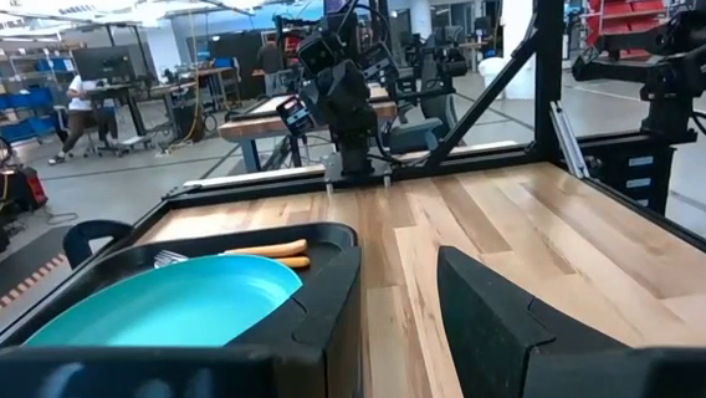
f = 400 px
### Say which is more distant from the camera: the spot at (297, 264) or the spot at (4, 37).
the spot at (4, 37)

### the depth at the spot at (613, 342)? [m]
around 0.059m

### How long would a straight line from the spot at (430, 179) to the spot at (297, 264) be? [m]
around 0.346m

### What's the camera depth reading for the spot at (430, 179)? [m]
around 0.742m

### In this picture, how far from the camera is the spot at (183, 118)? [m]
around 5.361m

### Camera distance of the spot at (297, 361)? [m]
around 0.042m

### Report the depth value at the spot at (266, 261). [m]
around 0.445m

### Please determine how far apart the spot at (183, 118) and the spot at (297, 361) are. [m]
around 5.864m

